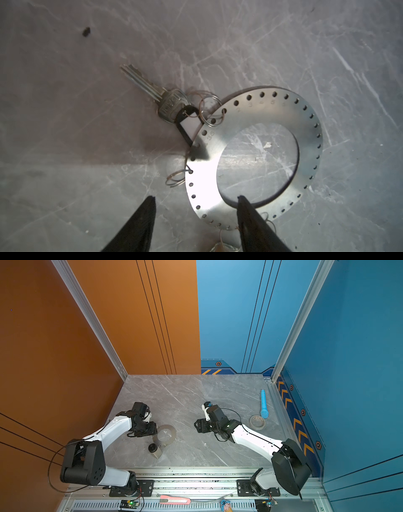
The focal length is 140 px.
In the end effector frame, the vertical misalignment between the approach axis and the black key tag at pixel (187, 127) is 3 centimeters up.
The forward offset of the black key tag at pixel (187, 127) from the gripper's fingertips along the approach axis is 4 centimeters.
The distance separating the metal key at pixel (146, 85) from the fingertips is 9 centimeters.
